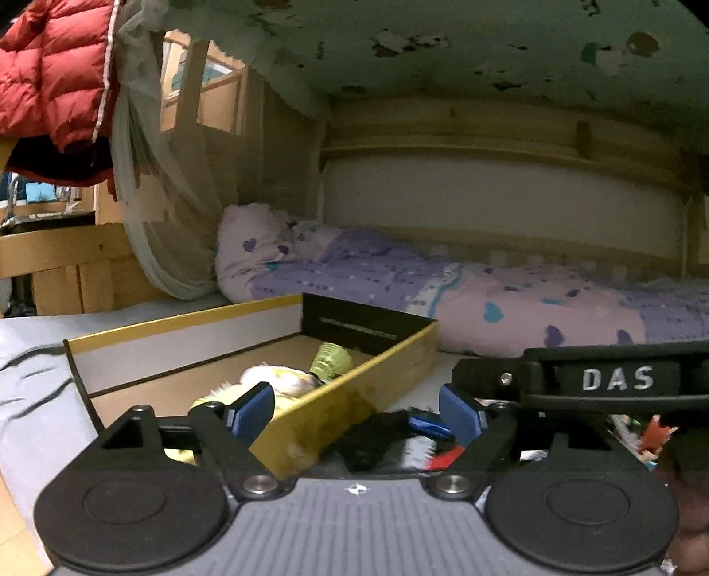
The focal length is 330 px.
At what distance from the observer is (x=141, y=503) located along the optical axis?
0.046 m

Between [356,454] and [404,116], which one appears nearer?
[356,454]

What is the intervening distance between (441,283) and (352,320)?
219 mm

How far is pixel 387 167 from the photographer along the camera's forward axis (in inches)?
57.49

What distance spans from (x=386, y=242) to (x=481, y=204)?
0.497 m

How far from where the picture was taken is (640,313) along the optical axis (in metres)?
0.527

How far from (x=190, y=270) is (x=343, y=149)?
957 millimetres

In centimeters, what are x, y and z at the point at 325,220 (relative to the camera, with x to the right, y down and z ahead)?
(-16.5, -44.7, 162.6)

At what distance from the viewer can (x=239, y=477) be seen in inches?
2.44

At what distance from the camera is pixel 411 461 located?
290mm

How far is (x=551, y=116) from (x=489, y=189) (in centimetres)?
49.7

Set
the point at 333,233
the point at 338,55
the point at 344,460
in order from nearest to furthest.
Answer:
the point at 344,460 < the point at 338,55 < the point at 333,233

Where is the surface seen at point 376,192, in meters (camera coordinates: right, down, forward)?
(0.088, -0.556, 1.511)

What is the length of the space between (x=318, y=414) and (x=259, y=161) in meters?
1.040

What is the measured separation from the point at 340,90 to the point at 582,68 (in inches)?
37.75

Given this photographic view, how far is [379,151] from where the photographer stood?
1427mm

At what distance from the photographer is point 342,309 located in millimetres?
682

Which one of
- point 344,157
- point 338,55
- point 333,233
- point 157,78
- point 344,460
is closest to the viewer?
point 344,460

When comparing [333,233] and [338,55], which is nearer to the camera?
[338,55]

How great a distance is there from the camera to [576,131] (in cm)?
110.8

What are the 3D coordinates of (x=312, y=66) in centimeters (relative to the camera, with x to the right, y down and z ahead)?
(-17.5, -92.3, 100.2)

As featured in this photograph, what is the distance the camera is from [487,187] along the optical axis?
134.4 centimetres

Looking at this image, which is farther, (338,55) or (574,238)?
(574,238)
